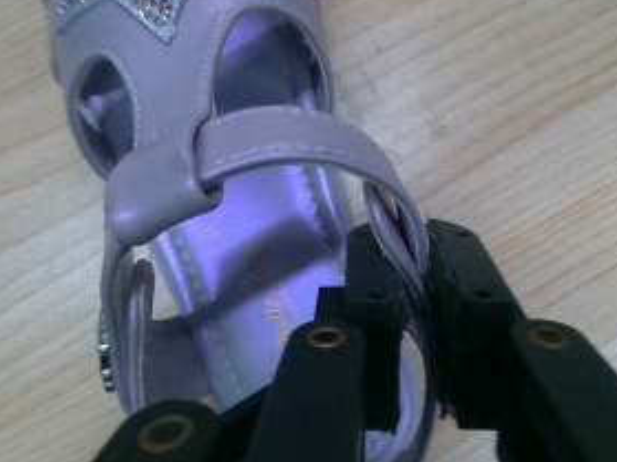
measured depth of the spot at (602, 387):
5.7 centimeters
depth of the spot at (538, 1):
14.3 centimeters
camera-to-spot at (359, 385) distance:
6.3 centimeters
